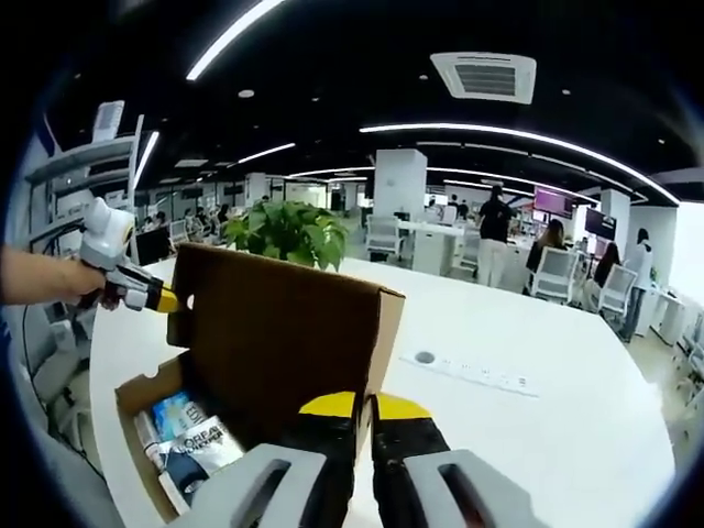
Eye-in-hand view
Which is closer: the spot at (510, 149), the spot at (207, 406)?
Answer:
The spot at (207, 406)
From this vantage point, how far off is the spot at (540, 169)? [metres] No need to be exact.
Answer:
4.2 m
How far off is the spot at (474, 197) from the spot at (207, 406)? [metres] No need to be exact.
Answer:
6.6 m
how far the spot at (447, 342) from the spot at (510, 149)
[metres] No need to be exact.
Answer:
5.3 m
